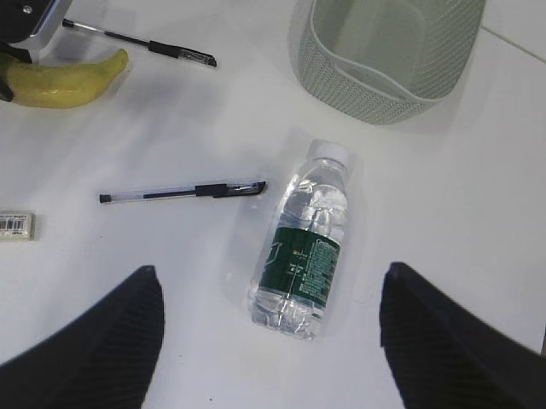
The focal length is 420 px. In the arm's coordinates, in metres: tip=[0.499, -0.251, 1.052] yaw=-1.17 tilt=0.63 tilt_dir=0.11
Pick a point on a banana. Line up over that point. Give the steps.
Banana: at (72, 85)
Going straight down, the gripper lands at: (203, 267)
Gap right in the image ≈ -0.117 m
Gap up in the image ≈ 0.158 m
Image right, in the arm's axes = (cos(yaw), sin(yaw)) = (cos(-1.17), sin(-1.17)) = (0.390, -0.921)
Image up, in the arm's axes = (-sin(yaw), cos(yaw)) = (0.921, 0.390)
Move = gap right · image right + gap up · image up = -0.117 · (0.390, -0.921) + 0.158 · (0.921, 0.390) = (0.100, 0.169) m
Goal = tip + move = (0.499, -0.251) + (0.100, 0.169) = (0.599, -0.082) m
Distance to move = √(0.100² + 0.169²) = 0.196 m
Lined up to begin with (within 0.02 m)? 0.196 ≥ 0.02, so no
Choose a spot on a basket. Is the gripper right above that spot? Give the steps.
Basket: at (380, 60)
Going straight down, the gripper lands at: (203, 267)
Gap right in the image ≈ 0.198 m
Gap up in the image ≈ 0.232 m
Image right, in the arm's axes = (cos(yaw), sin(yaw)) = (cos(-1.17), sin(-1.17)) = (0.390, -0.921)
Image up, in the arm's axes = (-sin(yaw), cos(yaw)) = (0.921, 0.390)
Move = gap right · image right + gap up · image up = 0.198 · (0.390, -0.921) + 0.232 · (0.921, 0.390) = (0.291, -0.092) m
Goal = tip + move = (0.499, -0.251) + (0.291, -0.092) = (0.790, -0.343) m
Distance to move = √(0.291² + (-0.092)²) = 0.305 m
Lined up (within 0.02 m)? 0.305 ≥ 0.02, so no
